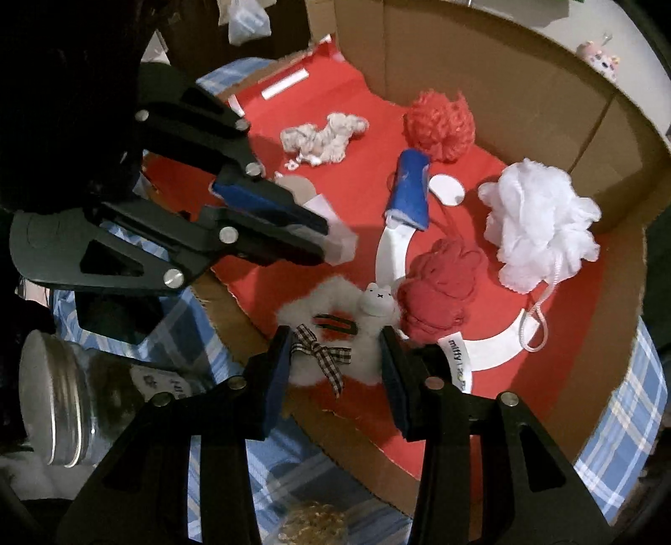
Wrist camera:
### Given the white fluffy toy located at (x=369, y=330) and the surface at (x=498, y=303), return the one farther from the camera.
the surface at (x=498, y=303)

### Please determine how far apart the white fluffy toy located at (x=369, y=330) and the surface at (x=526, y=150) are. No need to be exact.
213mm

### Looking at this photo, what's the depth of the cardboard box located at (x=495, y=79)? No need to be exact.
140mm

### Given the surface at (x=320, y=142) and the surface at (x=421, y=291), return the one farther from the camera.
the surface at (x=320, y=142)

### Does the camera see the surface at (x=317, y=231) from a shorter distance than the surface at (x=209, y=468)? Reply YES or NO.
NO

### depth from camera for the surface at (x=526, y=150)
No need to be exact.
167mm

